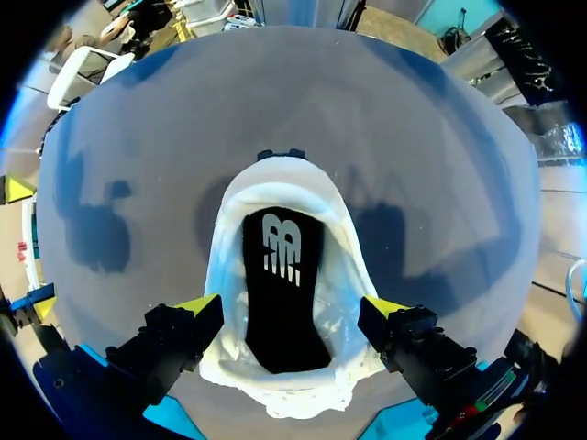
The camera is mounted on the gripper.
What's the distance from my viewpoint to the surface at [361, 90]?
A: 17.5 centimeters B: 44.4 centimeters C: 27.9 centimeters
A
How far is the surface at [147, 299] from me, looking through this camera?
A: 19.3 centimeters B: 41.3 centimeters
A
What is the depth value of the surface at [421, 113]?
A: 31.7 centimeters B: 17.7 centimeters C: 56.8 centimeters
B
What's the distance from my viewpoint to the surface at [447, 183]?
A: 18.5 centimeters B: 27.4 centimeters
A
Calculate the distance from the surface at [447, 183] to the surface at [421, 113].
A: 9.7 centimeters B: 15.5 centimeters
A
